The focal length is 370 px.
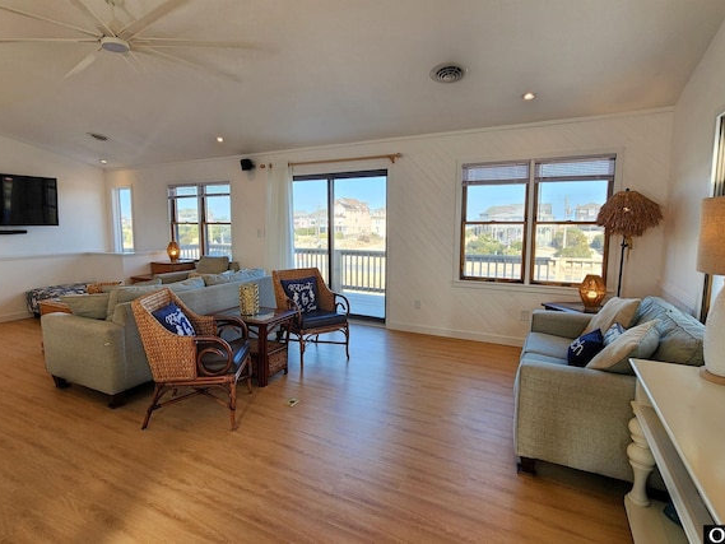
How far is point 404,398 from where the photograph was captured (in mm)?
3067

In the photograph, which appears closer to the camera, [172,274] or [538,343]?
[538,343]

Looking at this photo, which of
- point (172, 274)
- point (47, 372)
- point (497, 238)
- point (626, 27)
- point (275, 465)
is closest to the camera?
point (275, 465)

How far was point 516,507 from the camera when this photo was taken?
1898 millimetres

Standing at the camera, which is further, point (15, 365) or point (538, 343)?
point (15, 365)

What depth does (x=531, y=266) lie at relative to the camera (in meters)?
4.33

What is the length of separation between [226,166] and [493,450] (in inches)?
222

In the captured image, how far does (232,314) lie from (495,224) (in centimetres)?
314

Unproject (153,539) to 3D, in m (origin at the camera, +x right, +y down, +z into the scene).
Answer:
(-0.95, 1.22, 1.68)

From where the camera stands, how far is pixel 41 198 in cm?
611

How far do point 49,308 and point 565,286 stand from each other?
222 inches

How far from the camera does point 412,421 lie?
2.72 m

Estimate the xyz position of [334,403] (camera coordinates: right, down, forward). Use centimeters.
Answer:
(-22, 105, 297)

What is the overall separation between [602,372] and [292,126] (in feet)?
13.7

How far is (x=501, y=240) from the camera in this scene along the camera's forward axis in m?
4.50

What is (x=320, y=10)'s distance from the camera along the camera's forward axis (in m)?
2.71

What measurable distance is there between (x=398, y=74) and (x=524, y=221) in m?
2.18

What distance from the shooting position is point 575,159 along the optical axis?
401cm

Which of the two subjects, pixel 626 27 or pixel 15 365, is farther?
pixel 15 365

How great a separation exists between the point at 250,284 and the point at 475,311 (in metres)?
2.71

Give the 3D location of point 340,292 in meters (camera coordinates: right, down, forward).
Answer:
(-0.34, 0.32, 5.81)

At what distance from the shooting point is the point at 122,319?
9.48ft

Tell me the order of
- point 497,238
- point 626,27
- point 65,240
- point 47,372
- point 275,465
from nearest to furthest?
point 275,465, point 626,27, point 47,372, point 497,238, point 65,240
